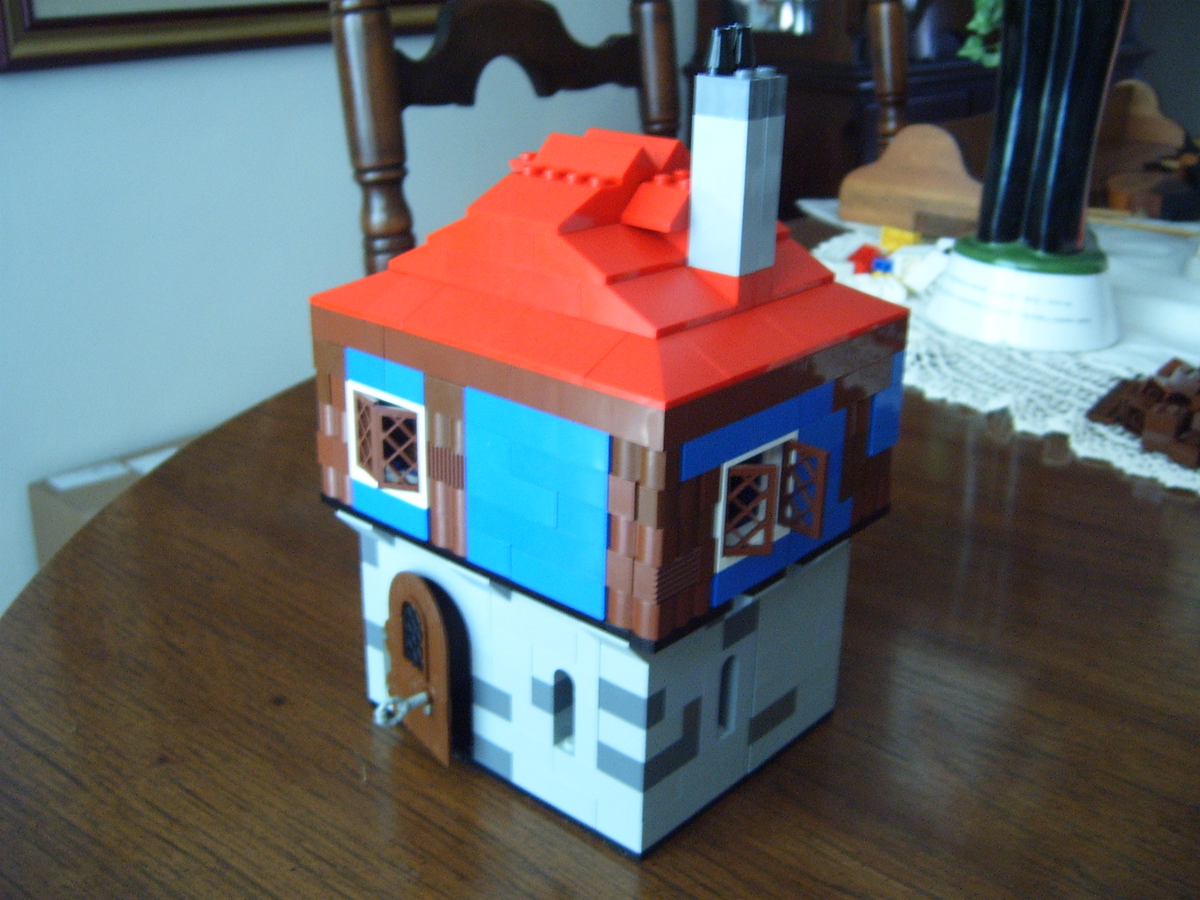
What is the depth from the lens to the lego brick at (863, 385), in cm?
35.5
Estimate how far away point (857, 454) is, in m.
0.355
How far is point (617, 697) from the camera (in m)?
0.358
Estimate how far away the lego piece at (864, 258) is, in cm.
98.5
